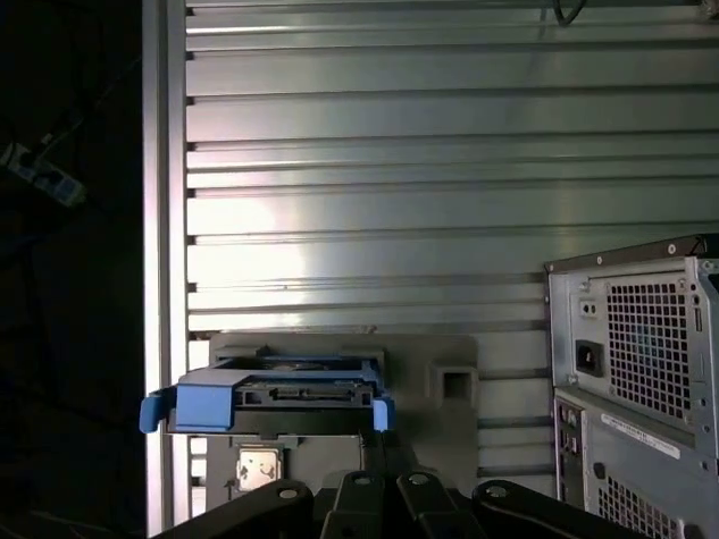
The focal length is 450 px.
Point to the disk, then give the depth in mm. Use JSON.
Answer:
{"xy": [298, 395], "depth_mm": 215}

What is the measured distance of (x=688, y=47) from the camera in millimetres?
388

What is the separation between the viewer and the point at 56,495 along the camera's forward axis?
3.819 ft

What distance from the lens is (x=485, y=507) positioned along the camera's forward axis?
0.337 feet

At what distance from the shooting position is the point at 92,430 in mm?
1170

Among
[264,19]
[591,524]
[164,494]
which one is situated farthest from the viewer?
[264,19]

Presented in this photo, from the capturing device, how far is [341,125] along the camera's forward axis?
1.254 feet

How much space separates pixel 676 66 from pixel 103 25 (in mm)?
1392

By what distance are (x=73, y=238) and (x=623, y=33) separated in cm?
128.8

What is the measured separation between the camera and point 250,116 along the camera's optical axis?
382mm

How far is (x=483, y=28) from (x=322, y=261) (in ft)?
0.803

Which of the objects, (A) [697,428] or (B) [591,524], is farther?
(A) [697,428]

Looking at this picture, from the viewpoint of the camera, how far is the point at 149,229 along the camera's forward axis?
0.374 m

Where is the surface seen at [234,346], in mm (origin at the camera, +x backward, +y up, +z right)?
(-354, -61, -99)

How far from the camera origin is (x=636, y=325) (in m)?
0.273

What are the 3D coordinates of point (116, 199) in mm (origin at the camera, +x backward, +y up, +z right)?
(-1207, 190, -656)

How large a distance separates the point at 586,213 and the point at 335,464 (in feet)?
0.964

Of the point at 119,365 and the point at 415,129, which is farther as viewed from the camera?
the point at 119,365
